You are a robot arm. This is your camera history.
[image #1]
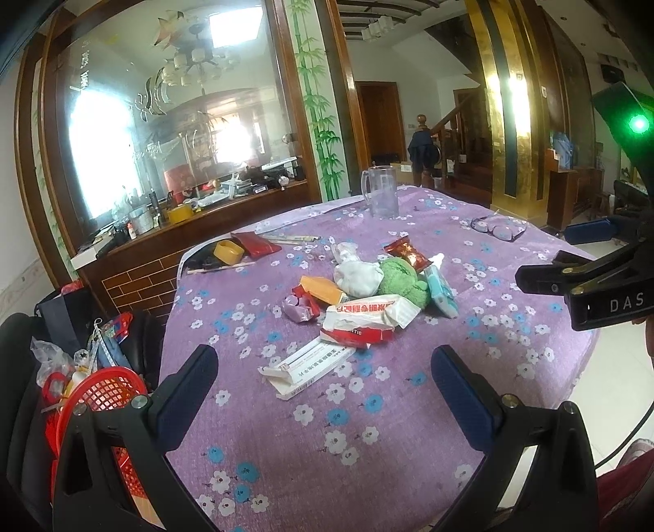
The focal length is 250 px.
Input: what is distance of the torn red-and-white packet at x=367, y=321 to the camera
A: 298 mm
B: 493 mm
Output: A: 298 mm
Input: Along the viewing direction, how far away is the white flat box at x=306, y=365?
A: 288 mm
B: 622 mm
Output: A: 288 mm
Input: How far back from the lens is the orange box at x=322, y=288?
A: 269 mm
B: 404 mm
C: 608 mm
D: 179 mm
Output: B: 404 mm
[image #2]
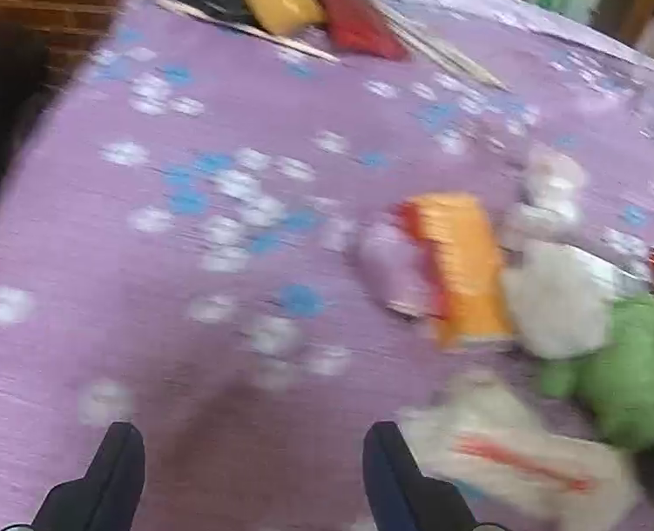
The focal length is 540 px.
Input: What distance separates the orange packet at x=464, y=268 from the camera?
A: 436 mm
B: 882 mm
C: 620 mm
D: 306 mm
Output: D: 306 mm
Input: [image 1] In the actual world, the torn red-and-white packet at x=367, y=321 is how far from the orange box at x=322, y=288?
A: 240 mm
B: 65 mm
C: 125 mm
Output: C: 125 mm
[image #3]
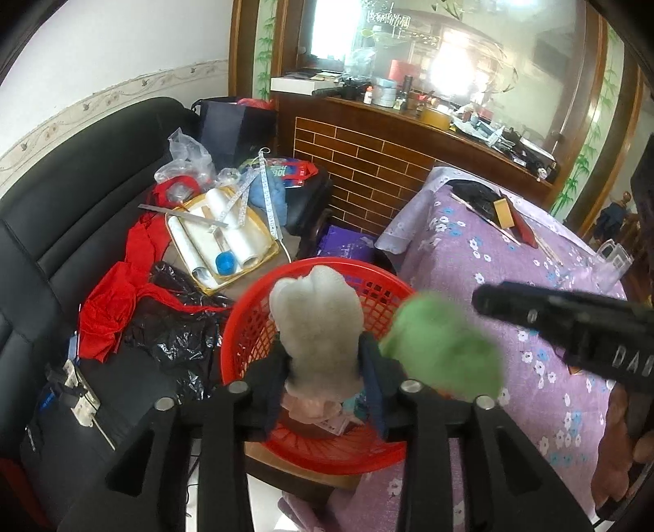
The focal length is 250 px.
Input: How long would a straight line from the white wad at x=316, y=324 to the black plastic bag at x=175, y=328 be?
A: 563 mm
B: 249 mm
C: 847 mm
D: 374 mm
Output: A: 563 mm
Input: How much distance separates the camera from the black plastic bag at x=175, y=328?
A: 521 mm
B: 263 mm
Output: A: 521 mm
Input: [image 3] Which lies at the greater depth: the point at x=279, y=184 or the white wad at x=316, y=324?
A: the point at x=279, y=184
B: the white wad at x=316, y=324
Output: A: the point at x=279, y=184
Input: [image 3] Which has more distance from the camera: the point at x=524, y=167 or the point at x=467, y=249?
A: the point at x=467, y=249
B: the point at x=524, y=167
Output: B: the point at x=524, y=167
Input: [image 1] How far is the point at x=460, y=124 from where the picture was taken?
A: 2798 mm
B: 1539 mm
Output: A: 2798 mm
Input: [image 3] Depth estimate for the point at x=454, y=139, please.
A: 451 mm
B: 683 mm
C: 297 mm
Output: B: 683 mm
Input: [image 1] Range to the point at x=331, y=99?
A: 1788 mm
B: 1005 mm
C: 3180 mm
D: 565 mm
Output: B: 1005 mm
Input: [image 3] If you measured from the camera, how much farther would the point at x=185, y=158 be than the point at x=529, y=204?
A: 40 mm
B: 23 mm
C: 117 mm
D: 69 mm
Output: C: 117 mm
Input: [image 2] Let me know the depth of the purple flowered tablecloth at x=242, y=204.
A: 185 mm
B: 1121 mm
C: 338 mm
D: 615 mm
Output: C: 338 mm
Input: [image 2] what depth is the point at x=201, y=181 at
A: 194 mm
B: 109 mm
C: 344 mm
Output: C: 344 mm
